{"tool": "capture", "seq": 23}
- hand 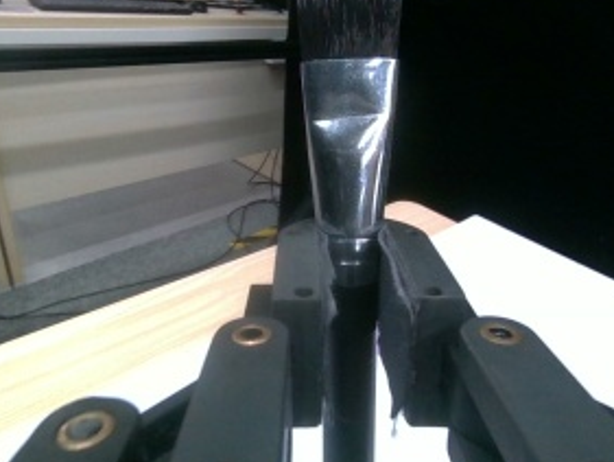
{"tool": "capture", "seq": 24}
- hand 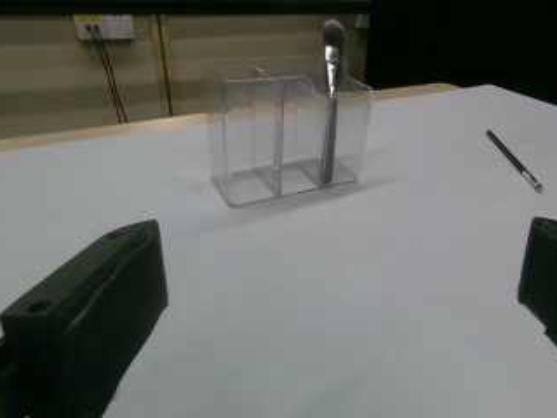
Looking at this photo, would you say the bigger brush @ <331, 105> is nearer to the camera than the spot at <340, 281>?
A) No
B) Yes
A

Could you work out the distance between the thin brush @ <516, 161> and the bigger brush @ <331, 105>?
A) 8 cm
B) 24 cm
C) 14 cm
B

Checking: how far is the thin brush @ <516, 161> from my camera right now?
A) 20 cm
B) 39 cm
B

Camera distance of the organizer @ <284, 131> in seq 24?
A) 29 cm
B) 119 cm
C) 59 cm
A

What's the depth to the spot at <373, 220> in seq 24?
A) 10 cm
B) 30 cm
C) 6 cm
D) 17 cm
B

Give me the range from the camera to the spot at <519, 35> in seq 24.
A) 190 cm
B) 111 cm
B

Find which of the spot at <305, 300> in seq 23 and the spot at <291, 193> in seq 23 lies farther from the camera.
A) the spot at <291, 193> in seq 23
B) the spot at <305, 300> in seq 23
A

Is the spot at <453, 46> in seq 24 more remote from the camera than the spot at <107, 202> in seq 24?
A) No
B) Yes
B

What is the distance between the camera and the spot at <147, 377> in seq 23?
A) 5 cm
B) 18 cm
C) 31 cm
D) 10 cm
C

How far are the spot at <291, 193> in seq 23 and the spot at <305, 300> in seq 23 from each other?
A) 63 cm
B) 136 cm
B

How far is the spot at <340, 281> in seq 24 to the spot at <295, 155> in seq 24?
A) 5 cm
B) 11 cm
B

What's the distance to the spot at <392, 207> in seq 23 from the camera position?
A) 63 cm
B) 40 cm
A

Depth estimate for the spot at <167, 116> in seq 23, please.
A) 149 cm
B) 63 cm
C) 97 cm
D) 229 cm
A

